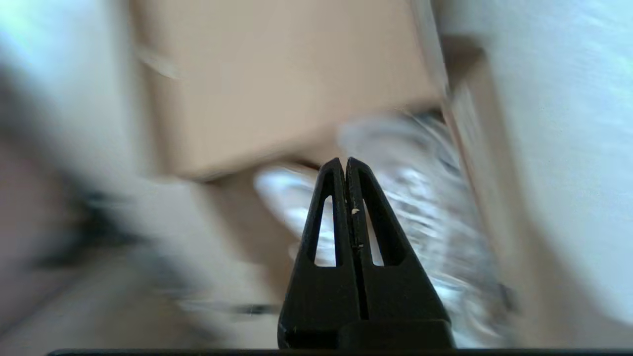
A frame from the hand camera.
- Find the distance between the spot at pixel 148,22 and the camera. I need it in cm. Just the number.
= 29.7
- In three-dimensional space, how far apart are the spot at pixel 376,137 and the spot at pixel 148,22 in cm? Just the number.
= 24.0
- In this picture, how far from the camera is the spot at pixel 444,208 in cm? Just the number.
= 26.2
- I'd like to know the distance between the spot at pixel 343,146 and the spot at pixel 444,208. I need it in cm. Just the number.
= 9.8
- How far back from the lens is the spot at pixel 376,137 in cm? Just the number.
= 26.0
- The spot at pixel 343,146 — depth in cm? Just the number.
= 27.3
